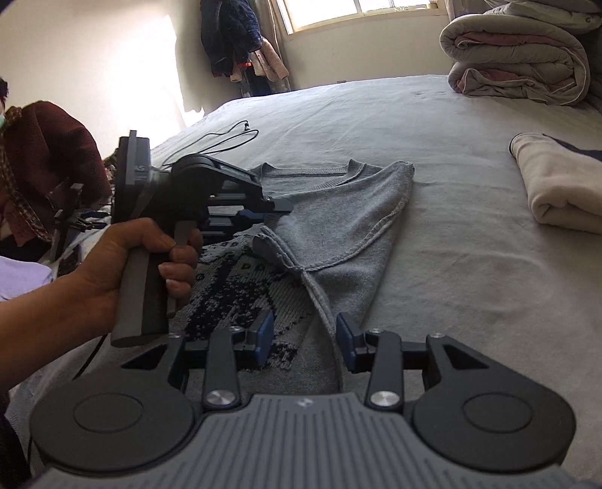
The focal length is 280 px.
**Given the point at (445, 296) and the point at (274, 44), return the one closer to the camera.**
point at (445, 296)

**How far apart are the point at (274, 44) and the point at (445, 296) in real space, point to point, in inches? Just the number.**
108.3

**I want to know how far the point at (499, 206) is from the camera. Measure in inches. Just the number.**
9.5

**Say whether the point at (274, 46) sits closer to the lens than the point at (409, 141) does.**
No

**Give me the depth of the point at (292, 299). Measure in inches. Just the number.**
8.6

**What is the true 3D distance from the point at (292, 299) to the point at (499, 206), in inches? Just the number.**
9.3

